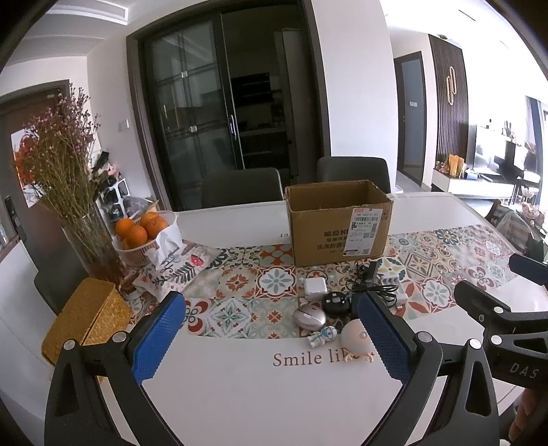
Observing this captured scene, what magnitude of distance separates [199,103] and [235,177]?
107.1cm

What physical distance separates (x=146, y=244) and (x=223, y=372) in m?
0.43

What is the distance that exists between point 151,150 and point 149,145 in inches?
1.66

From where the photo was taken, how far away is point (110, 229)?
1713 millimetres

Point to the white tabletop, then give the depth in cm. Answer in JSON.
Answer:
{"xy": [240, 394], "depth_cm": 26.7}

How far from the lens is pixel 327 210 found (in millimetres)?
416

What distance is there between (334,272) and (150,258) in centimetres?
43.4

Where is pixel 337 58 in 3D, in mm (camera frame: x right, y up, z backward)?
(484, 1282, -1097)

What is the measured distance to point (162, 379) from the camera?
11.21 inches

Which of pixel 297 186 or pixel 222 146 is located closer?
pixel 297 186

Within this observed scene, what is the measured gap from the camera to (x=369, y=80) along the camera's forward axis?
116.7 cm

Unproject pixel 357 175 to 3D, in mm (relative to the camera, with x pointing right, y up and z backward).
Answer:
(423, 286, -949)

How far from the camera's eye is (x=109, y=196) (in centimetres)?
153.7

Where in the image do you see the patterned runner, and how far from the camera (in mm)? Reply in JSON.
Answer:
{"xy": [240, 291], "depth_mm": 462}

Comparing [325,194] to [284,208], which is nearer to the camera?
[325,194]

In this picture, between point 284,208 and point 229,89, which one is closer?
point 284,208

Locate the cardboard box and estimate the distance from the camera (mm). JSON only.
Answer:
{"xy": [337, 222], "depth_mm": 433}

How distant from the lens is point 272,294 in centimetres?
44.9

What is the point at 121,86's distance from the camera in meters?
1.17

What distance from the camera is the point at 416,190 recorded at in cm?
257.2
